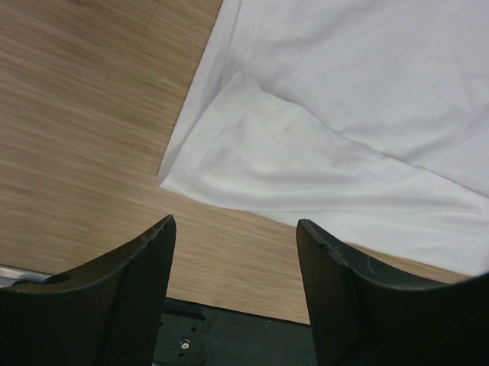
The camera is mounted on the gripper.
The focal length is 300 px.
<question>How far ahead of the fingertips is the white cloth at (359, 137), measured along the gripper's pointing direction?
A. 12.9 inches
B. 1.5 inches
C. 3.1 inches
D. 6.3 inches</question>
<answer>D. 6.3 inches</answer>
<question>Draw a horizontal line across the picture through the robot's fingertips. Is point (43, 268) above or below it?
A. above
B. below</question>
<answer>B. below</answer>
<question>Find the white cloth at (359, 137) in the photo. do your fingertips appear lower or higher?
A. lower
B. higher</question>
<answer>A. lower</answer>
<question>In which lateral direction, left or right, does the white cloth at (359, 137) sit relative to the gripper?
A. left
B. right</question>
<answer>B. right</answer>
